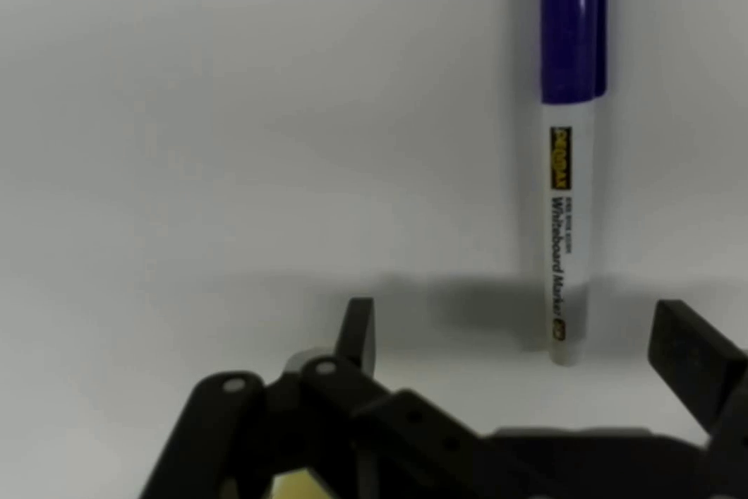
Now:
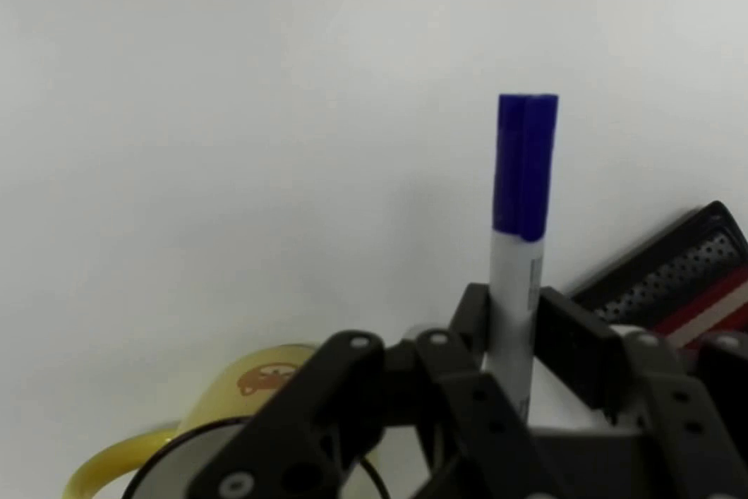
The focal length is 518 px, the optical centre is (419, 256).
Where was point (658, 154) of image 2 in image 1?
out of view
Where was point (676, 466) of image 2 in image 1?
on the gripper
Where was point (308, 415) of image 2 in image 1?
on the gripper
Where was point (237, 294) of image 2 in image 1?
hidden
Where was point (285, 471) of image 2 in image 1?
on the gripper
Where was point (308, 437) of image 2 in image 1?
on the gripper
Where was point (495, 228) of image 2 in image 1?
moved
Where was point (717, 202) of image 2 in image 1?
out of view
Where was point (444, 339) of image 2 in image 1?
on the gripper
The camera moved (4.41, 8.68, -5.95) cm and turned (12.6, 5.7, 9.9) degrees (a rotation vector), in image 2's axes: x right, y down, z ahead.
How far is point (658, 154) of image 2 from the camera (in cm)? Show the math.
Match in image 1: out of view, so can't triangulate
Depth ≈ 26.0 cm
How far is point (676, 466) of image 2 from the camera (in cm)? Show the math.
Match in image 1: it moves with the camera, so can't triangulate
Depth ≈ 7.7 cm
